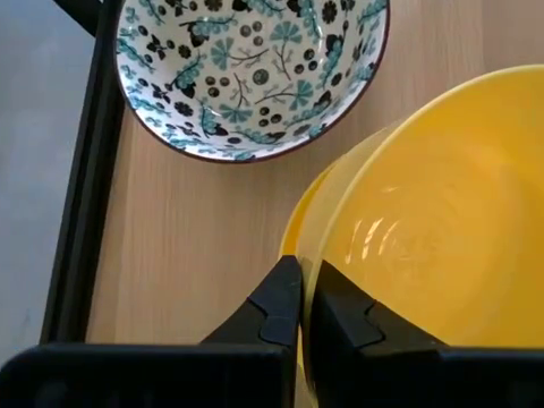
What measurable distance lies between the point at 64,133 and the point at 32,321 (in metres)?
0.549

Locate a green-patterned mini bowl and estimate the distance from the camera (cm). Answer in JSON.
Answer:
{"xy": [247, 73], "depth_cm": 20.0}

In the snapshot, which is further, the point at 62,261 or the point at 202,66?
the point at 62,261

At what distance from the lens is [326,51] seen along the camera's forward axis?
18.7 cm

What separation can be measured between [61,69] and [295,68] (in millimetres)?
1206

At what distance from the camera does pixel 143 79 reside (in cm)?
16.9

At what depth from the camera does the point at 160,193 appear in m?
0.203

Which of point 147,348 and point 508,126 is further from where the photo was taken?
point 508,126

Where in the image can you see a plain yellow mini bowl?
[468,215]

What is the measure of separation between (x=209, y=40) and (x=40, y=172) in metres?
1.099

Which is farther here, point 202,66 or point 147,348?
point 202,66

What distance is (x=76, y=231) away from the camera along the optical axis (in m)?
0.225

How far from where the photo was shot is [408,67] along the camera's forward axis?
0.190 metres

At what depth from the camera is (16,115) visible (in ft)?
3.713

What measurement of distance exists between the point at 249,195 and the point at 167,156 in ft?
0.175

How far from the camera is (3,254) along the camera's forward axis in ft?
3.431

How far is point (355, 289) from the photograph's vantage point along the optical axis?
79mm

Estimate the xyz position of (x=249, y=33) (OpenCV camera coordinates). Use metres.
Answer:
(-0.012, -0.094, 0.202)

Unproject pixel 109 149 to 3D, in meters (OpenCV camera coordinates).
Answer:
(-0.101, -0.034, 0.224)
